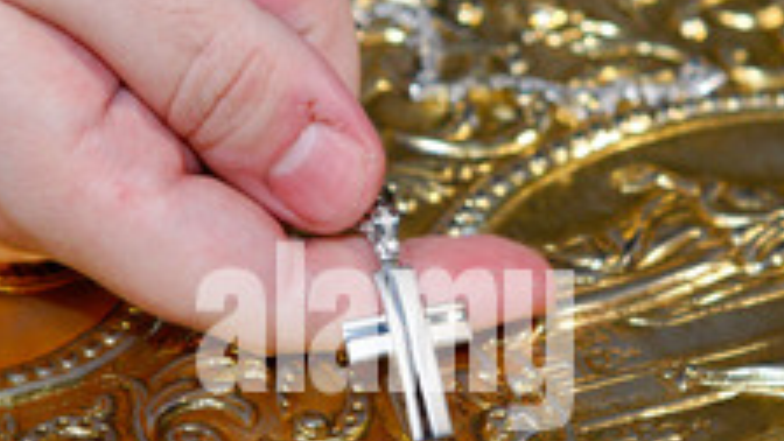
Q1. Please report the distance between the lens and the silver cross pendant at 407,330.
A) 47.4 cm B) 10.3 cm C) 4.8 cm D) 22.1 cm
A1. A) 47.4 cm

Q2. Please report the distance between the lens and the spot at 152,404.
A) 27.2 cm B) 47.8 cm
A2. B) 47.8 cm

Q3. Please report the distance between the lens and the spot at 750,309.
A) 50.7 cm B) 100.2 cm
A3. A) 50.7 cm

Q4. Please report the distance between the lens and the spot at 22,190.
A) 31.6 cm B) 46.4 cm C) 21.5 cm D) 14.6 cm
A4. B) 46.4 cm

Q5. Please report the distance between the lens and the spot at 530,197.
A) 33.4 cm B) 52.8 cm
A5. B) 52.8 cm

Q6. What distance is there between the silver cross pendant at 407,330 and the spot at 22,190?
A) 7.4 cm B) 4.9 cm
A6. A) 7.4 cm

